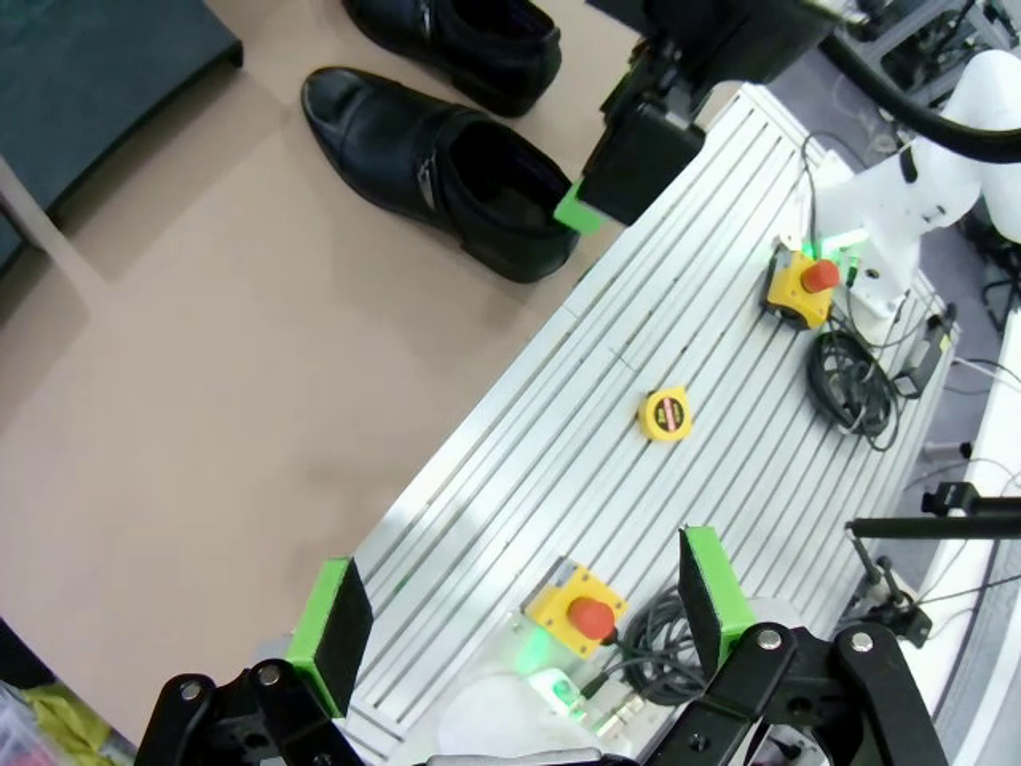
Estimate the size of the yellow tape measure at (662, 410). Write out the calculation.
Actual span ≈ 5.9 cm
Endpoints: (659, 390), (668, 442)
Apparent span = √((668 - 659)² + (442 - 390)²) = 53 px
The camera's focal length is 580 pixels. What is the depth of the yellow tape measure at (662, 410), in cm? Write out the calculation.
Depth = focal length · actual span / apparent span = 580 · 5.9 / 53 = 64.6 cm
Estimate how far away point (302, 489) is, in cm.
42.0
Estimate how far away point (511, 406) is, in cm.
61.8
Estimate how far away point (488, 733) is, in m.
0.476
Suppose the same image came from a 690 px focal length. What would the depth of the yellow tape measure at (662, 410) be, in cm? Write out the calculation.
Depth = focal length · actual span / apparent span = 690 · 5.9 / 53 = 76.8 cm
